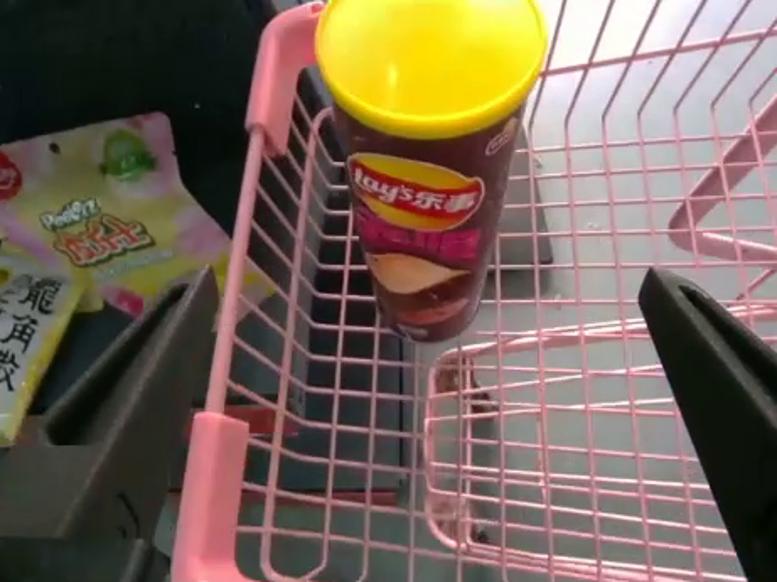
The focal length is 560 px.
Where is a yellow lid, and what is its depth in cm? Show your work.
Position in the image: (428, 61)
Edges: (321, 70), (540, 70)
Span in the image = 540 − 321 = 219 px
Real span ≈ 6.3 cm
Depth = focal length × real span ÷ span in the image = 560 × 6.3 ÷ 219 = 16.1 cm
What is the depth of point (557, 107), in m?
1.13
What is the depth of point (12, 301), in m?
0.53
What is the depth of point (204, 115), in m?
0.55
